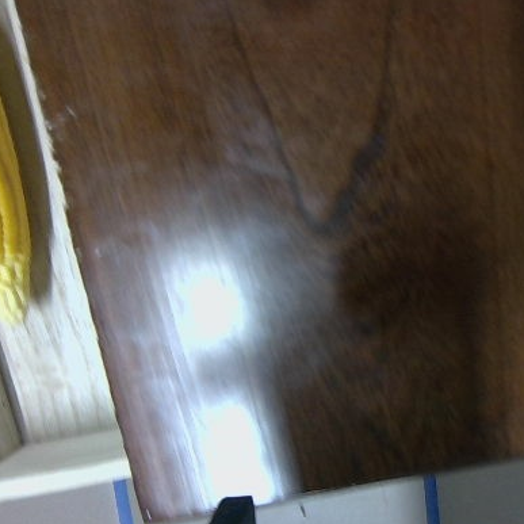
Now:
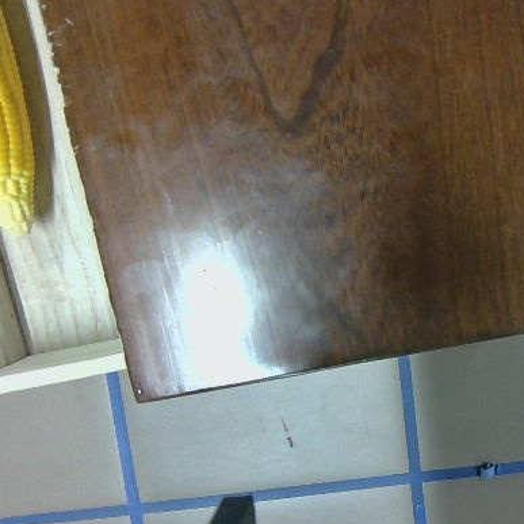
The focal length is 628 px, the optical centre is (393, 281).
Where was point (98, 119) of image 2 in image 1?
[104, 219]
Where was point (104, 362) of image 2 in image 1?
[109, 468]
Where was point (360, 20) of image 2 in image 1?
[404, 109]
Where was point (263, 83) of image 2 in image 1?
[293, 178]
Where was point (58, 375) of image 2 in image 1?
[58, 484]
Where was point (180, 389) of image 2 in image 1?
[194, 511]
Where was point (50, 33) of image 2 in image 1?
[50, 126]
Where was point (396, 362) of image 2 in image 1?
hidden
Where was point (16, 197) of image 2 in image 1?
[11, 283]
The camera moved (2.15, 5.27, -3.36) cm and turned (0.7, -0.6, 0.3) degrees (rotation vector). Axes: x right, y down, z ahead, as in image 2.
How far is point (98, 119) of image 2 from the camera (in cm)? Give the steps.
Match in image 1: (104, 219)
Lens distortion: small
With the camera's turn undone = (104, 219) rotated by (-0.7, 0.6, -0.3) degrees = (112, 229)
Disparity in y = 229 − 119 = 110 px
Pixels from centre = 229 − 281 = -52 px
Depth = (focal length × move down − pixels from centre × move ahead) / disparity = (628 × 5.27 − (-52) × (-3.36)) / 110 = (3309.56 − 174.72) / 110 = 3134.84 / 110 = 28.5 cm
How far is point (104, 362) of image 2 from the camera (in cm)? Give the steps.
Match in image 1: (109, 468)
Lens distortion: small
With the camera's turn undone = (109, 468) rotated by (-0.7, 0.6, -0.3) degrees = (117, 477)
Disparity in y = 477 − 362 = 115 px
Pixels from centre = 477 − 281 = 196 px
Depth = (focal length × move down − pixels from centre × move ahead) / disparity = (628 × 5.27 − 196 × (-3.36)) / 115 = (3309.56 − (-658.56)) / 115 = 3968.12 / 115 = 34.5 cm
